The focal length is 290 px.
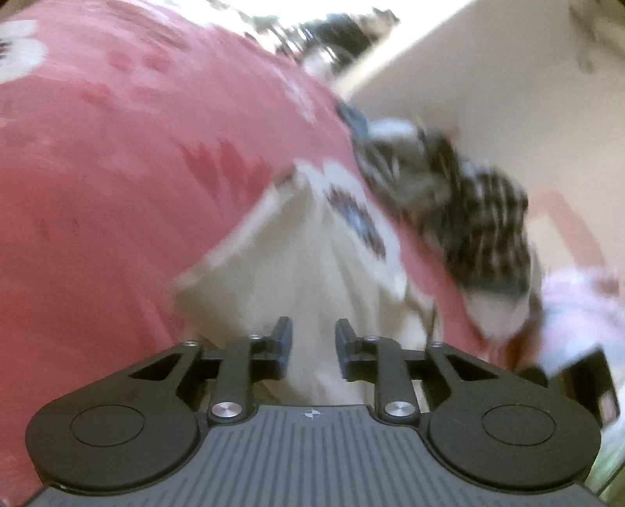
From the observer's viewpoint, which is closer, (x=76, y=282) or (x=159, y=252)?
(x=76, y=282)

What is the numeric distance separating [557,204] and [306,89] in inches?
55.46

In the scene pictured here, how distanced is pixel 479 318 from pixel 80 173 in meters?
0.750

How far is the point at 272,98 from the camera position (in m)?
0.452

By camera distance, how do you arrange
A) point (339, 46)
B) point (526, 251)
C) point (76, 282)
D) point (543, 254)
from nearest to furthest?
point (76, 282), point (526, 251), point (543, 254), point (339, 46)

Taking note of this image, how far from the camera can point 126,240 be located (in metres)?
0.177

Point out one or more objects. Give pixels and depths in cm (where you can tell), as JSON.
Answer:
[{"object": "cream garment", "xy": [313, 281]}, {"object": "bed", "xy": [117, 176], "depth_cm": 19.0}]

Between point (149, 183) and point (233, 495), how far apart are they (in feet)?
0.774

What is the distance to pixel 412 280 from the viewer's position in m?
0.463

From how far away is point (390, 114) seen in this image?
1622 millimetres

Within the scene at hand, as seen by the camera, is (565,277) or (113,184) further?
(565,277)

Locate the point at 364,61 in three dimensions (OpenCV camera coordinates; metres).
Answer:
(0.321, -1.252, 1.577)

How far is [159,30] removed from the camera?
0.322 m

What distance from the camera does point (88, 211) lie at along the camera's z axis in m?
0.162

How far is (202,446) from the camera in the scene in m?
0.048

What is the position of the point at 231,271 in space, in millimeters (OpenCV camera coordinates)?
(-42, 8, 142)

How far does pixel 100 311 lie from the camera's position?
0.471 feet

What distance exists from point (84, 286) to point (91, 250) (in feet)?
0.087
